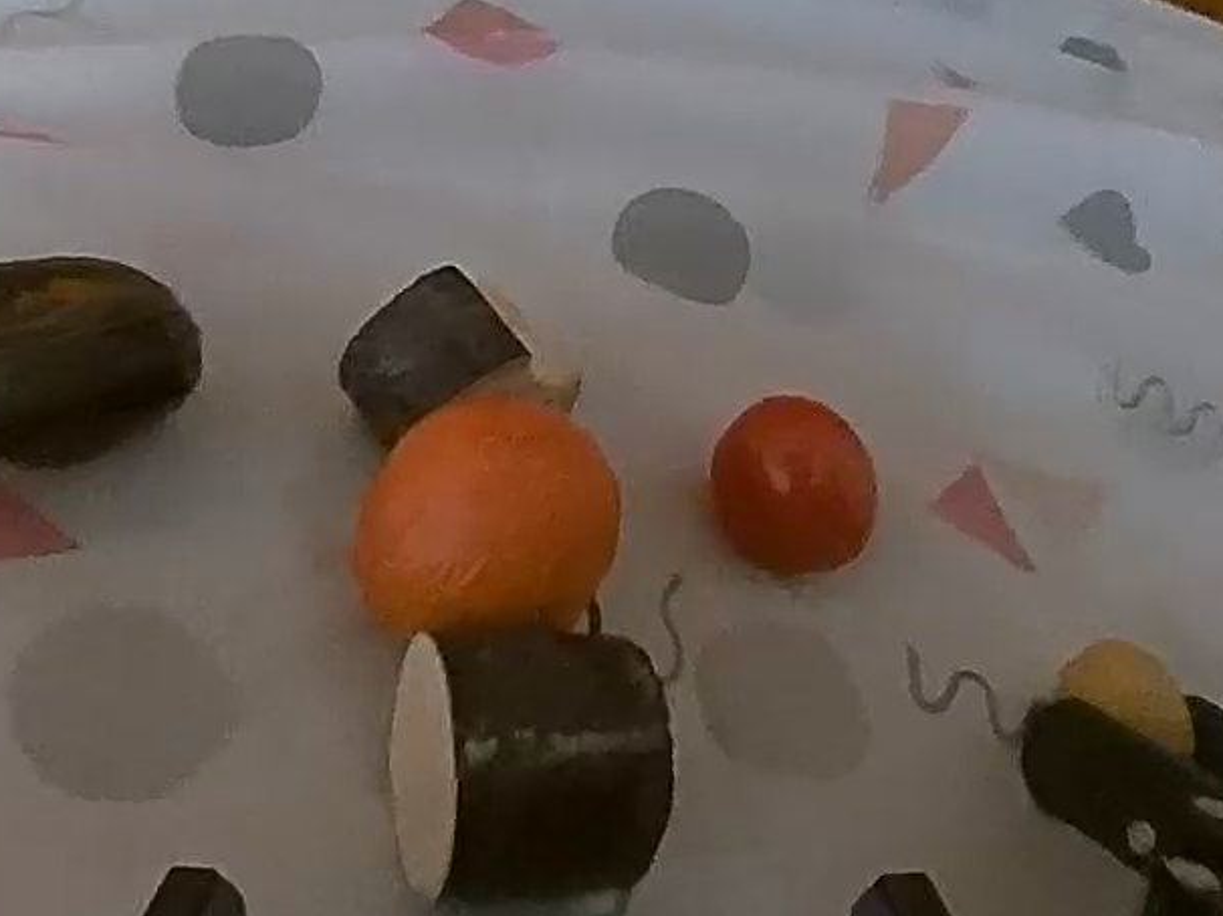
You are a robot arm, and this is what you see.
Would a person carrying the dark round wrinkled fruit at <43, 364> over to the small red tomato at <794, 481> have to move it toward the right or the left side of the photo?

right

I'm curious, is the small red tomato at <794, 481> wider than 1.4 centimetres? Yes or no?

yes

